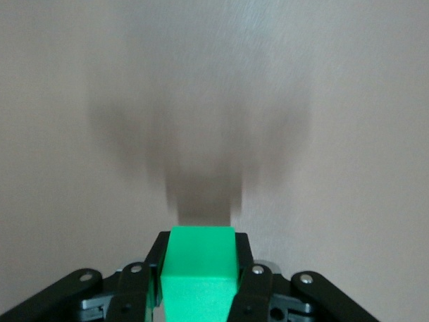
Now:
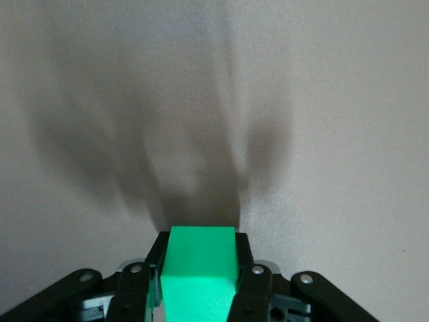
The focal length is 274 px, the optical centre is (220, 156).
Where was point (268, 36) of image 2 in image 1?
out of view
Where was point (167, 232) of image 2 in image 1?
on the gripper
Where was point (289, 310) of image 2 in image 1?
on the gripper
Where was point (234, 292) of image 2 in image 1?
moved
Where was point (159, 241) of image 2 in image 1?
on the gripper
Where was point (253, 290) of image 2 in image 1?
on the gripper
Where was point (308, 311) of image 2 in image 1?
on the gripper
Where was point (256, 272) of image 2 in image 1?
on the gripper
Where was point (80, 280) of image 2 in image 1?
on the gripper
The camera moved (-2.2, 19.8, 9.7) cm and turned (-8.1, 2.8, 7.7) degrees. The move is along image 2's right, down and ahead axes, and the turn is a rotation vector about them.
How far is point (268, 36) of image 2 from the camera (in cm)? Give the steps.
Same point in image 1: out of view, so can't triangulate
Depth: about 13.2 cm
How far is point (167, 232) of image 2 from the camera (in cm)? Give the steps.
Same point in image 1: it moves with the camera, so can't triangulate
Depth: about 15.7 cm
